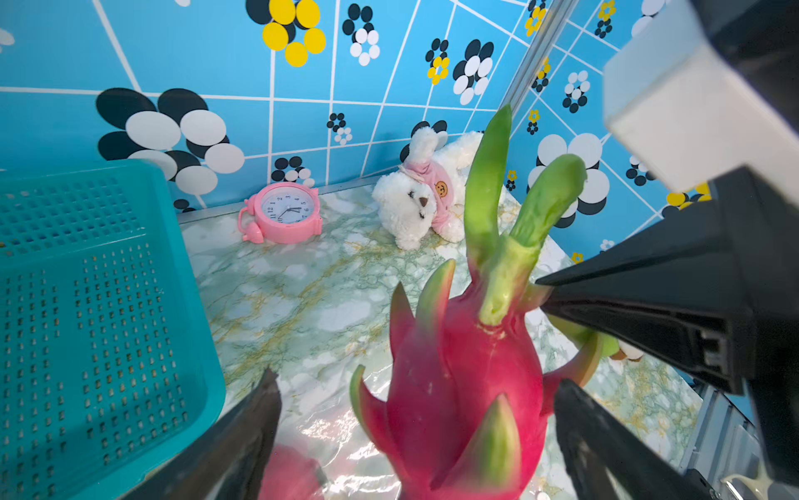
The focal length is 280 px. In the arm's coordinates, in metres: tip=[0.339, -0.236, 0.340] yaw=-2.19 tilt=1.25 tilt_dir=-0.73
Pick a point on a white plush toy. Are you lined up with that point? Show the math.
White plush toy: at (415, 203)
Spot straight below the gripper: (329, 482)
Error right in the image ≈ 0.077 m
Error up in the image ≈ 0.366 m
Image right, in the arm's axes = (cos(yaw), sin(yaw)) = (cos(-2.19), sin(-2.19)) = (-0.580, -0.814)
Image up, in the arm's axes = (-sin(yaw), cos(yaw)) = (0.814, -0.580)
Move = error right · image right + error up · image up = 0.077 · (-0.580, -0.814) + 0.366 · (0.814, -0.580) = (0.253, -0.275) m
Target = tip + move = (0.339, -0.236) + (0.253, -0.275) = (0.592, -0.511) m
Distance to move = √(0.253² + (-0.275)²) = 0.374 m
Lined up (within 0.02 m)? 0.374 ≥ 0.02, so no
